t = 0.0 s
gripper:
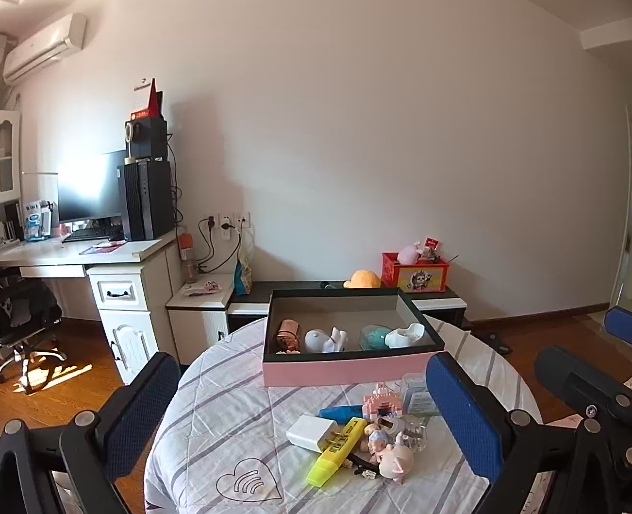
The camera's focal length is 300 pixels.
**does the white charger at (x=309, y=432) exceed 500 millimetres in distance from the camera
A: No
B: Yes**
A

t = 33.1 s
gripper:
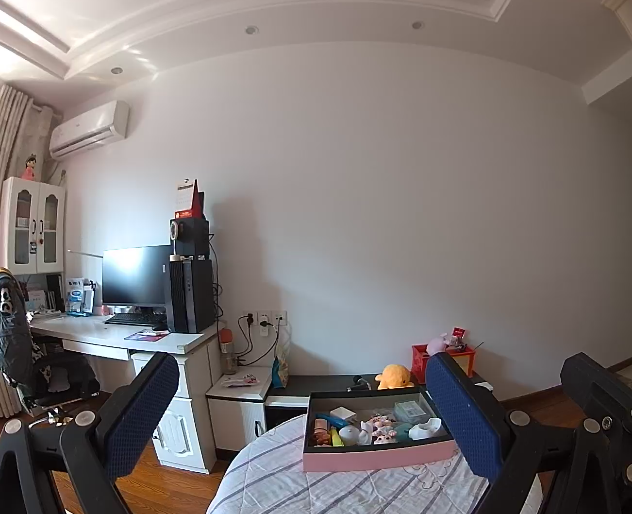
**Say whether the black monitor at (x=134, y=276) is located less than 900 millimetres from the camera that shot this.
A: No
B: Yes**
A

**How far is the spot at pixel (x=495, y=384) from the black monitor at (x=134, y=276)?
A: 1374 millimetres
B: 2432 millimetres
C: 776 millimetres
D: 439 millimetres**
B

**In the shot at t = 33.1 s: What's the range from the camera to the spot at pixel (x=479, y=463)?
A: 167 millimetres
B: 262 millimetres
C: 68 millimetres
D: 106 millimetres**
C

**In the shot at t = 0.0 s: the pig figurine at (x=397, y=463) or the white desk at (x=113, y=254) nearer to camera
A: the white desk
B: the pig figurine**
B

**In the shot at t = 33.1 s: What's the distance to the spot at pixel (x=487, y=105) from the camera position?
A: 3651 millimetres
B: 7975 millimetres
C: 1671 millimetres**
C

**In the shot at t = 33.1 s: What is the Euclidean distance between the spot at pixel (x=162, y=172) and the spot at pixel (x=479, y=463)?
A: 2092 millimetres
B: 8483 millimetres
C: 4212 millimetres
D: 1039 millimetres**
A

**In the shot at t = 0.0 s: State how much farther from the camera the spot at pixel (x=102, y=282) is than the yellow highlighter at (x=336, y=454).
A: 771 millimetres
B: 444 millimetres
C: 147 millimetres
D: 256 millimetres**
A

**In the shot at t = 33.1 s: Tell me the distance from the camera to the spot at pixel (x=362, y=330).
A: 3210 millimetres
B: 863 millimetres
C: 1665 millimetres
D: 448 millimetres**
C

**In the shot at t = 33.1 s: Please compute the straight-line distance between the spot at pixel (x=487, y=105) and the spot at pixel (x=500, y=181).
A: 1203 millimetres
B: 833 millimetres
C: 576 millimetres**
C

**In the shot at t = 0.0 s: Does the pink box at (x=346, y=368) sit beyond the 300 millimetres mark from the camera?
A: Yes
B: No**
A

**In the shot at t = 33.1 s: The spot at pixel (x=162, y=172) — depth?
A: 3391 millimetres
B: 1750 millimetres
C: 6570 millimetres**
B

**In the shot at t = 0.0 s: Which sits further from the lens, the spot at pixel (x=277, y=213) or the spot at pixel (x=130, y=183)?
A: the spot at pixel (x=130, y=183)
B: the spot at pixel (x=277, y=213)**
B

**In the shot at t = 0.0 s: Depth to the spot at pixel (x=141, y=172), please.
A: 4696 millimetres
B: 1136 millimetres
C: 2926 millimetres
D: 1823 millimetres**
B

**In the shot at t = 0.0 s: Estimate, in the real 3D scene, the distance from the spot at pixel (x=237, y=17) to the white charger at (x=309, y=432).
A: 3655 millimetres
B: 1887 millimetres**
B

